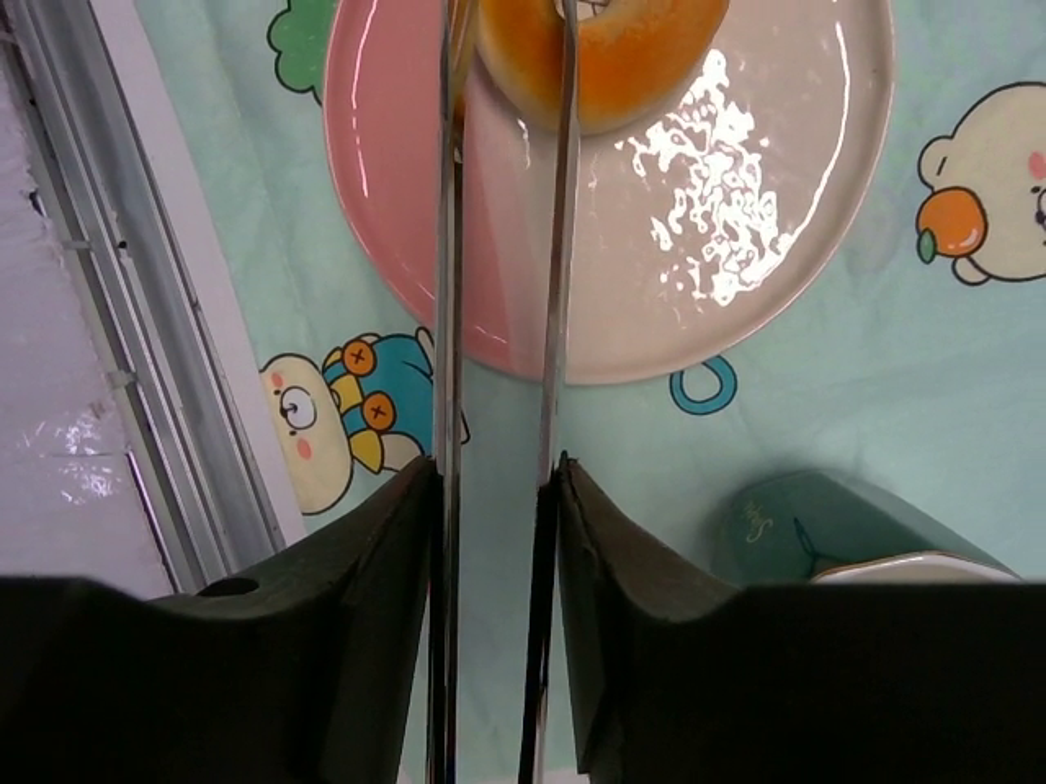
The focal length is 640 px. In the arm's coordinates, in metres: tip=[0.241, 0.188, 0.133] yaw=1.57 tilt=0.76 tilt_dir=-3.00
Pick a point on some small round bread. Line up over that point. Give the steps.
Small round bread: pixel (641, 48)
Spot straight below the gripper: (546, 404)
Error right in the image ≈ 0.033 m
Error up in the image ≈ 0.121 m
Image right, in the arm's axes = (cos(yaw), sin(yaw)) = (cos(1.57), sin(1.57)) = (0.001, 1.000)
Image up, in the arm's axes = (-sin(yaw), cos(yaw)) = (-1.000, 0.001)
Move = error right × image right + error up × image up = 0.033 × (0.001, 1.000) + 0.121 × (-1.000, 0.001) = (-0.121, 0.033) m
New position = tip + move = (0.241, 0.188) + (-0.121, 0.033) = (0.120, 0.221) m
Distance to move = √((-0.121)² + 0.033²) = 0.125 m
Already lined up (within 0.02 m)? 0.125 ≥ 0.02, so no
